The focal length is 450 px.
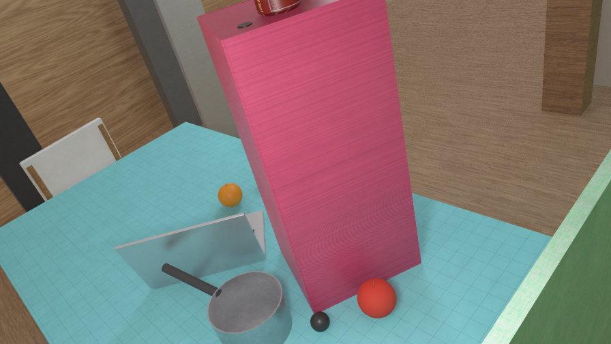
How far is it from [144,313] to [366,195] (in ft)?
2.17

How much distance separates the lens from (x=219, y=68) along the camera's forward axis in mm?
867

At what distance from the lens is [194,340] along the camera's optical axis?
40.91 inches

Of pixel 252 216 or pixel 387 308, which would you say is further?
pixel 252 216

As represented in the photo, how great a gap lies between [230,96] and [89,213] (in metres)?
1.05

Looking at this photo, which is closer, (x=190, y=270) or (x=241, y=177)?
(x=190, y=270)

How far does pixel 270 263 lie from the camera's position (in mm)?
1195

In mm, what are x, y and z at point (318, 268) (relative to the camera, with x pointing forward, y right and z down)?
(960, 28, 206)

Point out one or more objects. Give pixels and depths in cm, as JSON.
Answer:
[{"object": "laptop", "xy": [198, 249], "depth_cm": 112.4}, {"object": "pot", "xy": [244, 307], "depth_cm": 108.1}, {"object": "ball", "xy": [320, 321], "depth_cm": 95.2}]

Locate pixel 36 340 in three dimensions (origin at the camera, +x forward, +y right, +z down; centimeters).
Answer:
(226.2, -135.4, 84.6)

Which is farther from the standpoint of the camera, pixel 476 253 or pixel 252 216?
pixel 252 216

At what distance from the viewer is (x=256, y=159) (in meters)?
0.87

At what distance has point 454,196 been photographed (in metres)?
2.42

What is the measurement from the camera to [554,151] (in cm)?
253.7

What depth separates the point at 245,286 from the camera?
3.490 ft

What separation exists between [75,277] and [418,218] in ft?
3.35

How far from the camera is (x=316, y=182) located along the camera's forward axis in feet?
2.82

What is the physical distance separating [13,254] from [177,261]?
78.0cm
